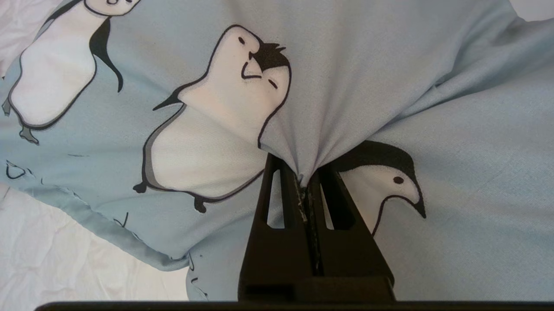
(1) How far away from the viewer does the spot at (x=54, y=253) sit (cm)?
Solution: Roughly 87.8 cm.
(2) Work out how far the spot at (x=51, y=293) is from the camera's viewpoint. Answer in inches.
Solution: Roughly 34.0 in from the viewpoint.
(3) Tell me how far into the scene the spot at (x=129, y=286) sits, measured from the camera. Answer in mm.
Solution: About 711 mm.
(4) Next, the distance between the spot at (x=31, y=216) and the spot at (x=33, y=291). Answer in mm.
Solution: ~247 mm
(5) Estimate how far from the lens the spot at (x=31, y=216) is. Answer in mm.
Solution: Its depth is about 961 mm.
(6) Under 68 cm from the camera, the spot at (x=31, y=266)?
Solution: no
